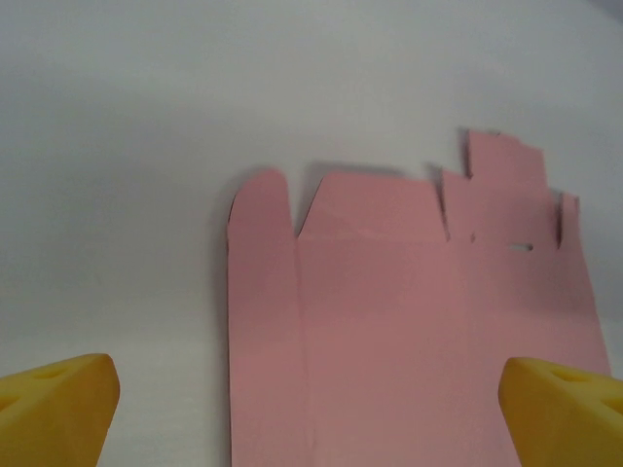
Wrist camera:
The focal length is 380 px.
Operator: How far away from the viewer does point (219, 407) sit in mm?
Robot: 166 mm
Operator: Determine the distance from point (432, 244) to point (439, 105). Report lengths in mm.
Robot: 114 mm
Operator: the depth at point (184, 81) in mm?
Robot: 195 mm
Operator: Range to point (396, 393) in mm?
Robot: 210 mm
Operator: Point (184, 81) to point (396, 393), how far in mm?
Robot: 201 mm
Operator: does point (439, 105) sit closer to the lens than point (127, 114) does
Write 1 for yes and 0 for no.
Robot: 0
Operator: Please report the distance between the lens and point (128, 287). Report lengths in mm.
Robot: 160 mm
